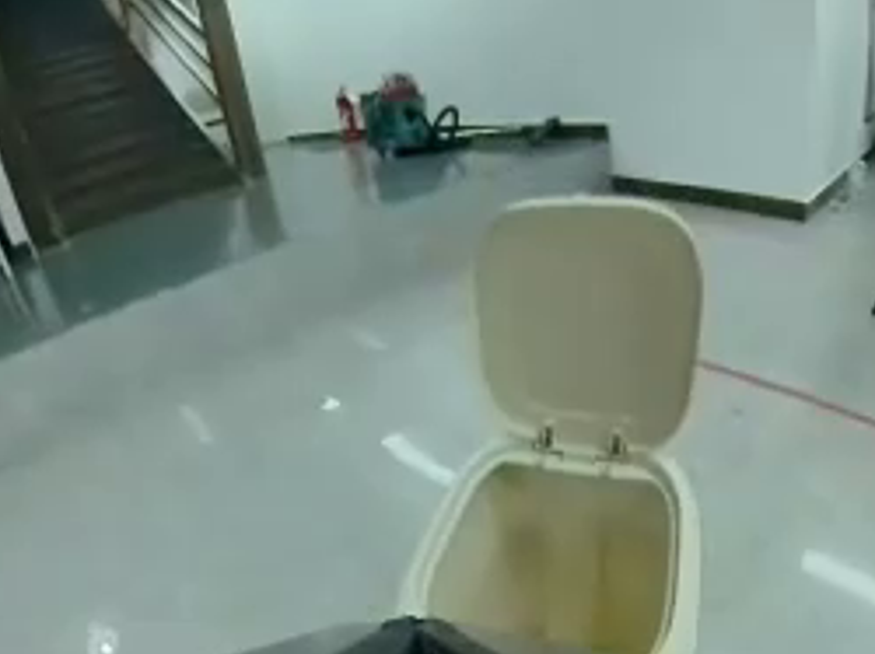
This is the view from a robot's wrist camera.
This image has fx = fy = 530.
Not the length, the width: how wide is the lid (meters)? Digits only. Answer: 0.18
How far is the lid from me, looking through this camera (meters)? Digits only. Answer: 0.40
